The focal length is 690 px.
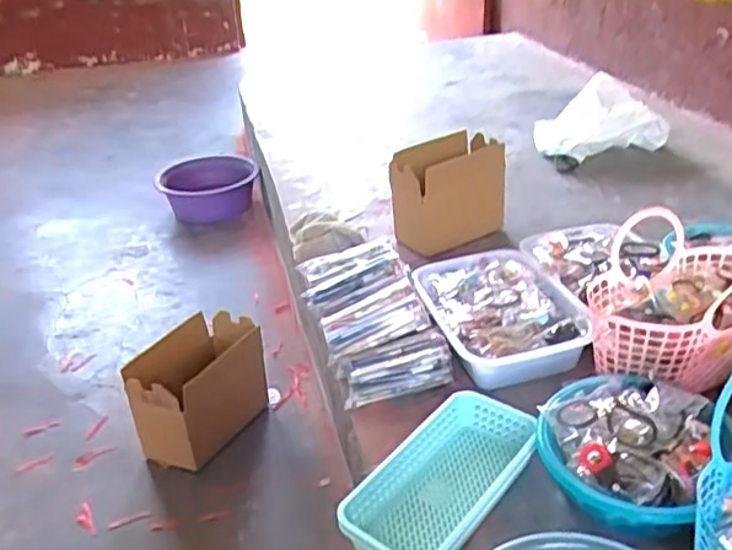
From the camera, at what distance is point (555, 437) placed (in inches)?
32.16

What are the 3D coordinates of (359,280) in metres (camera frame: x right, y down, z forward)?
(-0.011, 0.009, 1.081)

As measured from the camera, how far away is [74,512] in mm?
1087

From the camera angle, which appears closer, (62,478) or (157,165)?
(62,478)

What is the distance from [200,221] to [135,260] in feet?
0.826

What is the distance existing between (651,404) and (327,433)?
0.571 metres

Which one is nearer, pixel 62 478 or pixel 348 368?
pixel 348 368

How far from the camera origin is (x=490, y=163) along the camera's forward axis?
4.311 feet

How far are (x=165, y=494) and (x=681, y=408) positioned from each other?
78.9cm

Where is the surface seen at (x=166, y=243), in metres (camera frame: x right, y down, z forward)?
(-0.537, -0.084, 1.868)

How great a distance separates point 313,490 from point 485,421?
0.342 m

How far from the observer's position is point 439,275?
113.9 centimetres

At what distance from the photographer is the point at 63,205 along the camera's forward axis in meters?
2.584

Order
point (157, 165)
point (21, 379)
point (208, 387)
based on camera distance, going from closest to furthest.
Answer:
point (208, 387)
point (21, 379)
point (157, 165)

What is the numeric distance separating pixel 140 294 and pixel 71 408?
388 mm

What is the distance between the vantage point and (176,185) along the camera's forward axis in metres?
2.046

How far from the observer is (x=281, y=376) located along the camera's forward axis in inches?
54.06

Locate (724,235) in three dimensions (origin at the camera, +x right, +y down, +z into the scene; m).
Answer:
(0.614, -0.068, 1.192)

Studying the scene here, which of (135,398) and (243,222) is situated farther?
(243,222)

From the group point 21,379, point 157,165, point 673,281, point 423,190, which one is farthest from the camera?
point 157,165

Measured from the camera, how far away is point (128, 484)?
113.3 cm

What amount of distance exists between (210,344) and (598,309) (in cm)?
64.2

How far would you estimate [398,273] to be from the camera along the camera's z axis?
1.077m
